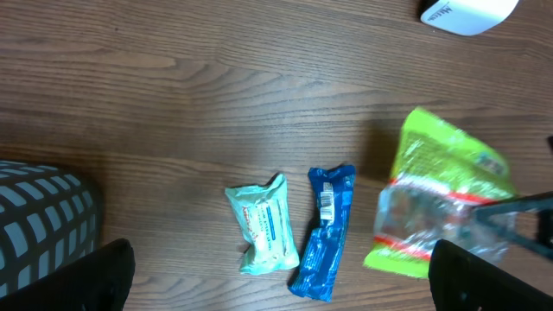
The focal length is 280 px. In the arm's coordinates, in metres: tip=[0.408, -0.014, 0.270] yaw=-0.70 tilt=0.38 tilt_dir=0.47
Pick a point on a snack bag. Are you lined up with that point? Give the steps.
Snack bag: at (257, 201)
Where the gripper would land: (243, 159)
Offset right in the picture ~ 0.016 m
Offset up in the picture ~ -0.048 m
Picture right, in the arm's axes = (cos(yaw), sin(yaw)) = (cos(-0.70), sin(-0.70)) = (0.765, -0.644)
Picture up, in the arm's axes = (-sin(yaw), cos(yaw)) = (0.644, 0.765)
Move = offset right * picture right + offset up * picture up = 0.016 * (0.765, -0.644) + (-0.048) * (0.644, 0.765) = (-0.019, -0.047) m
Goal = tip + move = (0.408, -0.014) + (-0.019, -0.047) = (0.389, -0.061) m
Distance to move = sqrt((-0.019)**2 + (-0.047)**2) = 0.051 m
Lined up (within 0.02 m)? 0.051 >= 0.02, so no
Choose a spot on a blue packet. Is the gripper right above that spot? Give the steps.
Blue packet: at (331, 181)
Where the gripper would land: (243, 159)
Offset right in the picture ~ 0.111 m
Offset up in the picture ~ -0.028 m
Picture right, in the arm's axes = (cos(yaw), sin(yaw)) = (cos(-0.70), sin(-0.70)) = (0.765, -0.644)
Picture up, in the arm's axes = (-sin(yaw), cos(yaw)) = (0.644, 0.765)
Move = offset right * picture right + offset up * picture up = 0.111 * (0.765, -0.644) + (-0.028) * (0.644, 0.765) = (0.067, -0.093) m
Goal = tip + move = (0.408, -0.014) + (0.067, -0.093) = (0.475, -0.107) m
Distance to move = sqrt(0.067**2 + (-0.093)**2) = 0.115 m
Lined up (within 0.02 m)? 0.115 >= 0.02, so no
